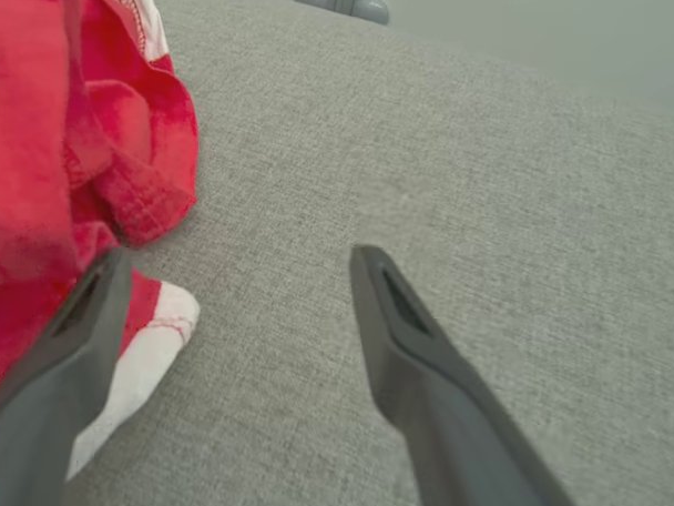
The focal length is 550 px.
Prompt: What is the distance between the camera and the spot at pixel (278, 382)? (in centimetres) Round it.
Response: approximately 15 centimetres

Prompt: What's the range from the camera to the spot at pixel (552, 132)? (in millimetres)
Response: approximately 258 millimetres

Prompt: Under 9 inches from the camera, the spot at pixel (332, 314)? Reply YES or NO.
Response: YES

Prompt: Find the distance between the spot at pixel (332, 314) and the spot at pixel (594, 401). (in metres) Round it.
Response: approximately 0.07 metres

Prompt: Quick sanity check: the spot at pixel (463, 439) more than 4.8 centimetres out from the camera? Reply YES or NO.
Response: YES

